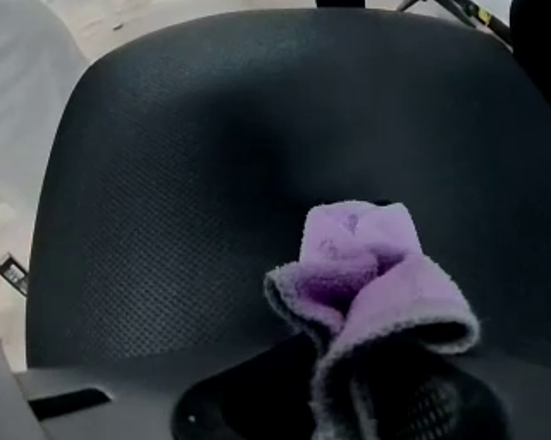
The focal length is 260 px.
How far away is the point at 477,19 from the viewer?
0.928 meters

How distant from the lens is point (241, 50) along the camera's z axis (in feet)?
0.535

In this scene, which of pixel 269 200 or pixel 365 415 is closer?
pixel 365 415

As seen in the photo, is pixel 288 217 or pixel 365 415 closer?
pixel 365 415

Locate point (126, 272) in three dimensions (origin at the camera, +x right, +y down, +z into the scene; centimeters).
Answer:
(-7.5, 2.6, 13.1)

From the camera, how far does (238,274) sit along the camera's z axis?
0.122 m

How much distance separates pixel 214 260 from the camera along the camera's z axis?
12.6 cm

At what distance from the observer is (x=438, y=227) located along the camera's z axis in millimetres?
118

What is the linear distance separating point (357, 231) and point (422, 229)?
0.123 feet

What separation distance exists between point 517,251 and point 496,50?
0.213m

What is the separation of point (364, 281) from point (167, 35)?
0.221 m

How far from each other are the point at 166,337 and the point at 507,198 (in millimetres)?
202

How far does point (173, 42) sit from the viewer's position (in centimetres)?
17.4

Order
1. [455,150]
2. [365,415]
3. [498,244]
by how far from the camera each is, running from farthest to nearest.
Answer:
[455,150]
[498,244]
[365,415]

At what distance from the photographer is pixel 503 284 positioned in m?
0.103

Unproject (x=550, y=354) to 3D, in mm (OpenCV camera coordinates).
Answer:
(140, 81, 84)

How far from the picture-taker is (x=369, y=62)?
154 millimetres

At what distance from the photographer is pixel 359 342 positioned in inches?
3.02

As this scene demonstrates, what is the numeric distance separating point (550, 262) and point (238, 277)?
0.180 meters

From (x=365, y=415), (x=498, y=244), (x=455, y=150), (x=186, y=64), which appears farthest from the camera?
(x=186, y=64)

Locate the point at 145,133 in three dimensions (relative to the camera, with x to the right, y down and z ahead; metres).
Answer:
(-0.080, -0.050, 0.153)

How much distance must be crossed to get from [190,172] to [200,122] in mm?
32

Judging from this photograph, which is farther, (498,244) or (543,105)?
(543,105)
